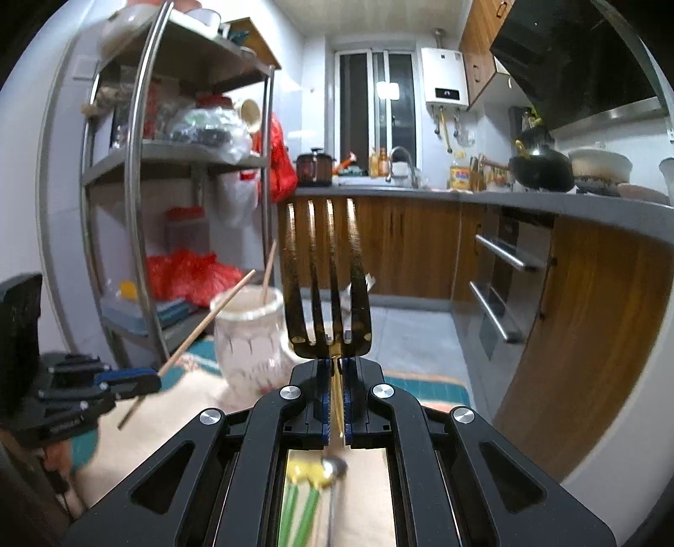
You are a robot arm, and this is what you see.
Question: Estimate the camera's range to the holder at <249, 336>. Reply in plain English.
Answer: Close to 24.0 centimeters.

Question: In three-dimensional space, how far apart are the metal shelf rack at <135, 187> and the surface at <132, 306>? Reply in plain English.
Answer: 30.7 centimeters or so.

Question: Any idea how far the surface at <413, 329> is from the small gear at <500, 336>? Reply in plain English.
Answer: I don't see any small gear in this image.

